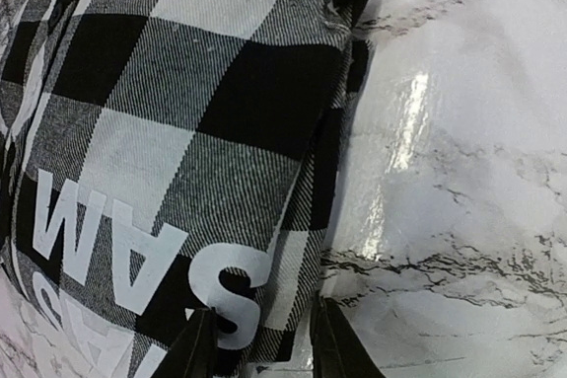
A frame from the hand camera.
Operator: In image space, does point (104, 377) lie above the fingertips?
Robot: no
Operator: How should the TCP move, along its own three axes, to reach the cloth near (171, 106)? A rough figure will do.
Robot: left: 3 centimetres / up: 5 centimetres / forward: 4 centimetres
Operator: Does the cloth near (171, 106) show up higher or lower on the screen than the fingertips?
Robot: higher
